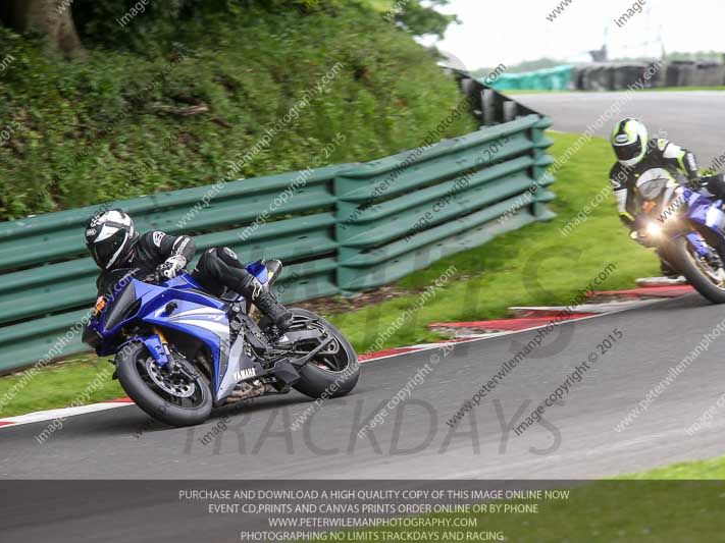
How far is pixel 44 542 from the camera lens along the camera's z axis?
991 cm

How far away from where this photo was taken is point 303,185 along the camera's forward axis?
2183 cm

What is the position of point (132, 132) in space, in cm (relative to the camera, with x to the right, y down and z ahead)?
(-267, -161, 2487)

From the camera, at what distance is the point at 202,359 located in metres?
14.3

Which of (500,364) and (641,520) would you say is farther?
(500,364)

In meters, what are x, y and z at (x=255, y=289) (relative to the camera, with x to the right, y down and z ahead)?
(-0.72, 0.12, 14.43)

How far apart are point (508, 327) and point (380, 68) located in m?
12.0

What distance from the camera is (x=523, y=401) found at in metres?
14.1

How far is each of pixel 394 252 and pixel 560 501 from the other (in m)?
13.0

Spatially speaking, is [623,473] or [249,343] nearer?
[623,473]

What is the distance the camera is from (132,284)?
545 inches

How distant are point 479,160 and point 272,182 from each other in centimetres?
504

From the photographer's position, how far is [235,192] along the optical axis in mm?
21070

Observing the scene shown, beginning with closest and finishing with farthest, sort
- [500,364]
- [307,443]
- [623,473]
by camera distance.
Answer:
[623,473]
[307,443]
[500,364]

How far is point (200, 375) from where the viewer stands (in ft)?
46.6

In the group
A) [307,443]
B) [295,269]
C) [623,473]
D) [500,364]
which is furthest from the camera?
[295,269]

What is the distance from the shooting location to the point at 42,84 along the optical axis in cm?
2516

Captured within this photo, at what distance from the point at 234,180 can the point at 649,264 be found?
15.3 feet

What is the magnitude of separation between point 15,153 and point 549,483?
13.7 m

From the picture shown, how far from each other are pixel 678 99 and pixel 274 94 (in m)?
23.2

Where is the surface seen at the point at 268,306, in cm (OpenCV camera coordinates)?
(-64, 24, 1458)

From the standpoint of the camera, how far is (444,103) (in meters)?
31.3

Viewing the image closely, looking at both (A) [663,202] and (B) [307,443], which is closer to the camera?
(B) [307,443]
